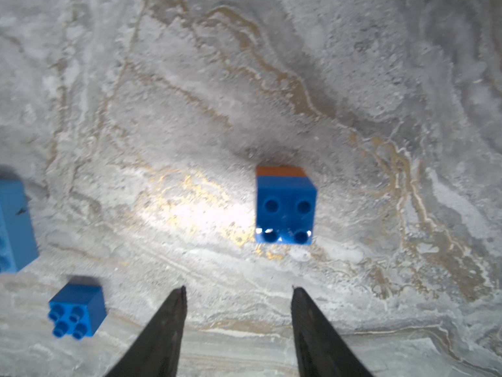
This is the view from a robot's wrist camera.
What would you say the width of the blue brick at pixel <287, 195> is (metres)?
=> 0.030 m.
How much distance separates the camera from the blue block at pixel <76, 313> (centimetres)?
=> 17.2 cm.
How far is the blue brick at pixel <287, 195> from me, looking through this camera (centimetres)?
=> 11.2 cm.
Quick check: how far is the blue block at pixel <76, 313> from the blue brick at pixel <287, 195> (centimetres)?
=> 18.7 cm.
